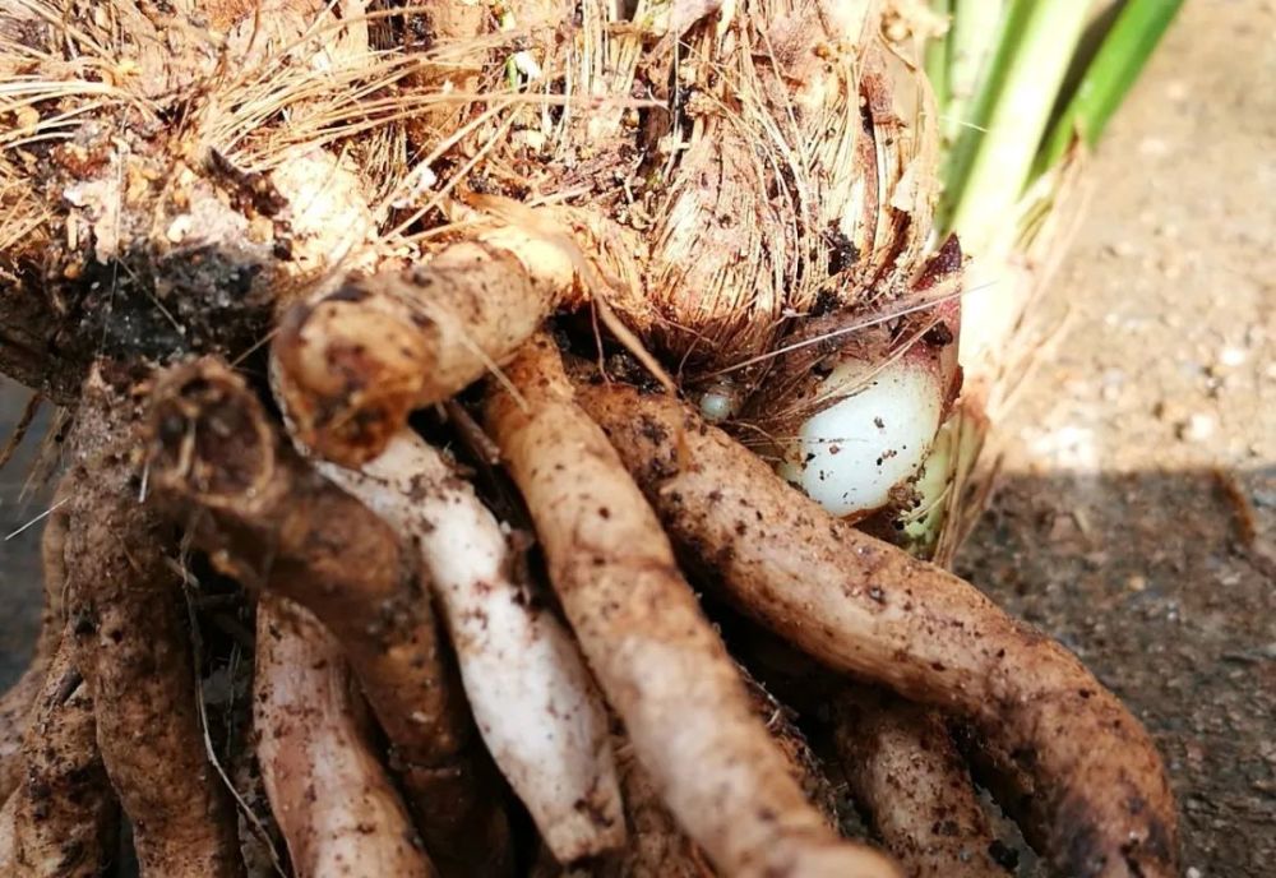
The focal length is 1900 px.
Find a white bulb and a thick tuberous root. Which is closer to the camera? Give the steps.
White bulb: at (867, 437), depth ≈ 31.3 cm
Thick tuberous root: at (504, 648), depth ≈ 26.3 cm
Depths: 26.3 < 31.3
Closer: thick tuberous root
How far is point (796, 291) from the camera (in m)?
0.315
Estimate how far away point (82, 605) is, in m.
0.290
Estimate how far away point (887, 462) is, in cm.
31.4
